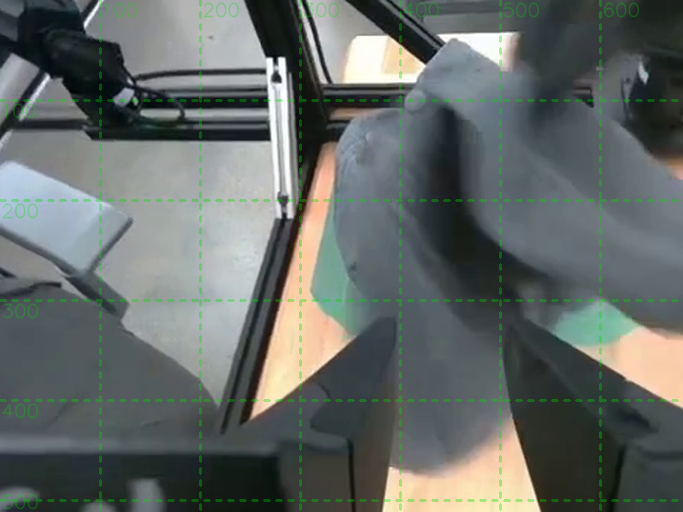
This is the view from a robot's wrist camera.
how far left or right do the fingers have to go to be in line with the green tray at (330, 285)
Left 6.8 cm.

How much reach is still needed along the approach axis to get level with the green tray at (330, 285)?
25.1 cm.

